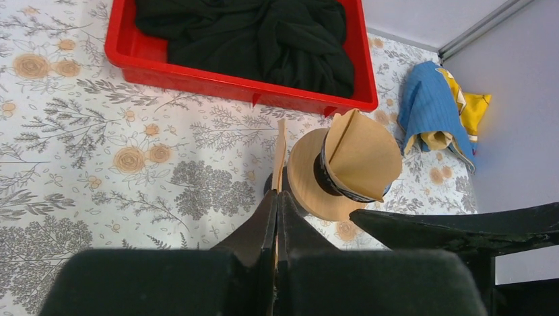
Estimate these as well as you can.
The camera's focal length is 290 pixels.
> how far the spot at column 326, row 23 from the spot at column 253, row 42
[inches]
6.1 inches.
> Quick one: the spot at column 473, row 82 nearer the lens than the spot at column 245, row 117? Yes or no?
No.
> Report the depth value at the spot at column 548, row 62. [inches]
24.3 inches.
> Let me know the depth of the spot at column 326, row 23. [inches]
21.5 inches.
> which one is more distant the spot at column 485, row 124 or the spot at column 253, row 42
The spot at column 485, row 124.
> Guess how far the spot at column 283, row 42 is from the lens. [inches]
19.2 inches.
